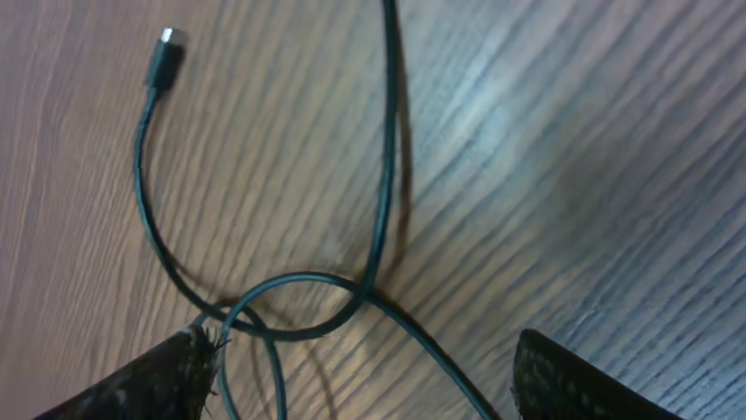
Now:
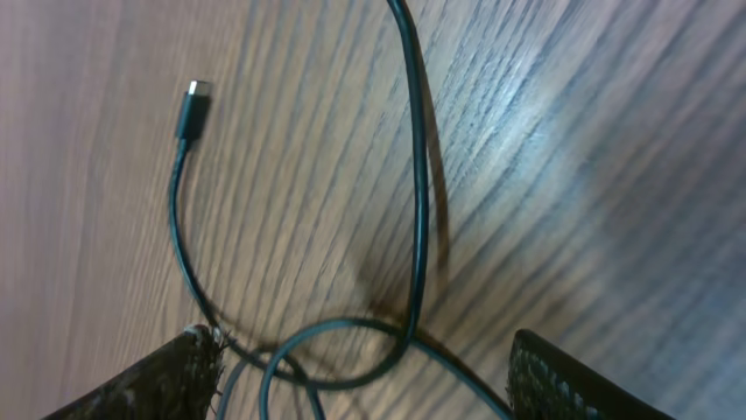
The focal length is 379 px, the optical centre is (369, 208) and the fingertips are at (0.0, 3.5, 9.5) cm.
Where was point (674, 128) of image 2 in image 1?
[617, 113]
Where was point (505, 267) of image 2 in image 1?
[459, 232]
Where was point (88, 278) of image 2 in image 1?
[37, 227]
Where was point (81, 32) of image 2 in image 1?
out of view
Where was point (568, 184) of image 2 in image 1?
[521, 159]
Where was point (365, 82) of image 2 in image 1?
[345, 46]
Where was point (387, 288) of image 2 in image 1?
[350, 246]
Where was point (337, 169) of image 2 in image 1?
[311, 130]
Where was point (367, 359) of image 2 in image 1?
[325, 314]
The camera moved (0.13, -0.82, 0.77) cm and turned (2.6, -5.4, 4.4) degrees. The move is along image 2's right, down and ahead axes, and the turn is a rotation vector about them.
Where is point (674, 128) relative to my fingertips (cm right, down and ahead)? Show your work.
Match in image 1: (617, 113)
Lens distortion: small
Without the rotation = (617, 113) rotated by (-2.6, 5.4, -4.4) degrees = (660, 104)
Shift in y = 104 - 128 = -24 px
Pixels from centre = 104 - 208 = -104 px
Depth = (focal length · move down - pixels from centre · move ahead) / shift = (379 · (-0.82) - (-104) · 0.77) / (-24) = (-310.78 - (-80.08)) / (-24) = -230.7 / (-24) = 9.6 cm
Right of the camera = (x - centre x) · depth / focal length = (674 - 369) · 9.6 / 379 = 7.7 cm
Down from the camera = (y - centre y) · depth / focal length = (128 - 208) · 9.6 / 379 = -2.0 cm
Offset = (right, down, depth) - fingertips = (7.7, -2.0, 9.6) - (0.0, 3.5, 9.5) = (7.7, -5.5, 0.1) cm
Would the fingertips close on that exact spot? no
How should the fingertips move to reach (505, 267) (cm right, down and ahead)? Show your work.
Match in image 1: (459, 232)
Lens distortion: small
Without the rotation = (459, 232) rotated by (-2.6, 5.4, -4.4) degrees = (500, 242)
Shift in y = 242 - 267 = -25 px
Pixels from centre = 242 - 208 = 34 px
Depth = (focal length · move down - pixels from centre · move ahead) / shift = (379 · (-0.82) - 34 · 0.77) / (-25) = (-310.78 - 26.18) / (-25) = -336.96 / (-25) = 13.5 cm
Right of the camera = (x - centre x) · depth / focal length = (505 - 369) · 13.5 / 379 = 4.8 cm
Down from the camera = (y - centre y) · depth / focal length = (267 - 208) · 13.5 / 379 = 2.1 cm
Offset = (right, down, depth) - fingertips = (4.8, 2.1, 13.5) - (0.0, 3.5, 9.5) = (4.8, -1.4, 4.0) cm
Would the fingertips close on that exact spot? no
